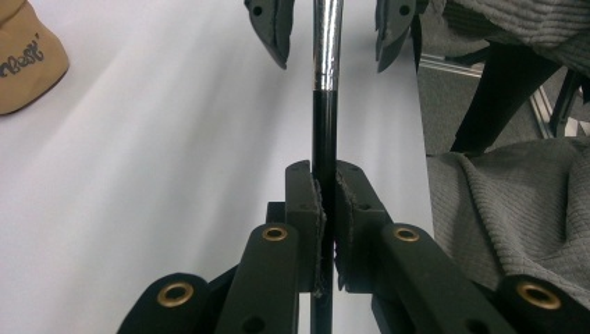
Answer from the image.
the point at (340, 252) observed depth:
88 millimeters
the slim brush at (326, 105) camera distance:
94 millimeters
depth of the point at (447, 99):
1359 millimeters
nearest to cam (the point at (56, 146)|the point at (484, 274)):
the point at (56, 146)
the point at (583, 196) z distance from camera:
243 millimeters
